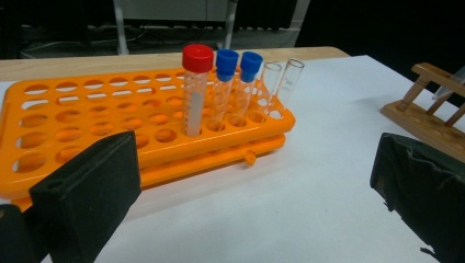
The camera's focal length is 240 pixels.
More than 0.9 cm wide: is that true of the red screw cap? yep
Find which of the orange rack and the red screw cap lies farther from the camera. the orange rack
